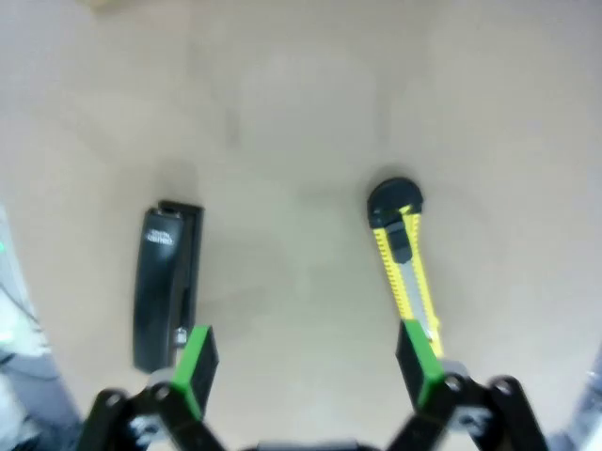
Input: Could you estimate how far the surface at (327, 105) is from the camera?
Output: 20.6 centimeters
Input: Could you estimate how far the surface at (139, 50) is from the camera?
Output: 19.7 centimeters
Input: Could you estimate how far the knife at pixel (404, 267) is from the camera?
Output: 22.8 centimeters
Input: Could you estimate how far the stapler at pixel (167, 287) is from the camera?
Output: 20.0 centimeters
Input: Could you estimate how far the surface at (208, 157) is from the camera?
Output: 21.8 centimeters
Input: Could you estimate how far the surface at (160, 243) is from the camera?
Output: 19.7 centimeters
